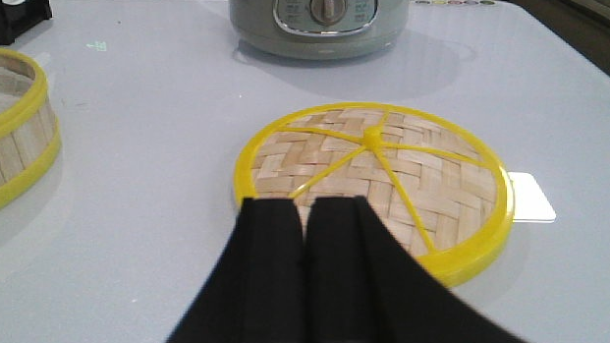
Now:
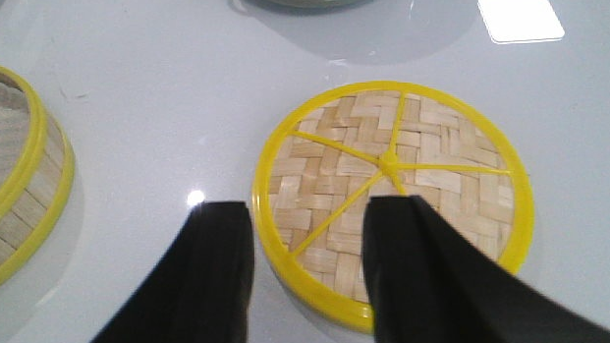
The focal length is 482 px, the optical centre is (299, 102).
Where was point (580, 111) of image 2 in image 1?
[558, 141]
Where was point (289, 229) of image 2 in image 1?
[269, 192]
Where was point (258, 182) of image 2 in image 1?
[242, 161]
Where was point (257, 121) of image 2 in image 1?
[247, 130]
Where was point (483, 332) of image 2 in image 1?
on the gripper
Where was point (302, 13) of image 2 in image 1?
[298, 66]
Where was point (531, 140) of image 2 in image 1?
[513, 158]
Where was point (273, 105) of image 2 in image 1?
[264, 121]
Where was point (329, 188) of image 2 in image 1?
[312, 159]
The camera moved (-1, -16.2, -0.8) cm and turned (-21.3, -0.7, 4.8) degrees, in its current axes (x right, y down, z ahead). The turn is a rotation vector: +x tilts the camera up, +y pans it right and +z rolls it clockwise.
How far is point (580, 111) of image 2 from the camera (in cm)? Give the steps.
Same point in image 1: (558, 141)
Lens distortion: small
With the camera's turn undone = (558, 141) rotated by (21.3, 0.7, -4.8) degrees = (573, -67)
Shift in y = -67 − 111 = -178 px
Pixels from centre = -67 − 102 = -169 px
Depth = (focal length × move down − pixels from centre × move ahead) ÷ shift = (482 × (-16.2) − (-169) × (-0.8)) ÷ (-178) = (-7808.4 − 135.2) ÷ (-178) = -7943.6 ÷ (-178) = 44.6 cm
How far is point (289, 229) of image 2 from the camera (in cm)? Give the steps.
Same point in image 1: (269, 192)
Lens distortion: small
With the camera's turn undone = (269, 192) rotated by (21.3, 0.7, -4.8) degrees = (275, 13)
Shift in y = 13 − 229 = -216 px
Pixels from centre = 13 − 102 = -89 px
Depth = (focal length × move down − pixels from centre × move ahead) ÷ shift = (482 × (-16.2) − (-89) × (-0.8)) ÷ (-216) = (-7808.4 − 71.2) ÷ (-216) = -7879.6 ÷ (-216) = 36.5 cm
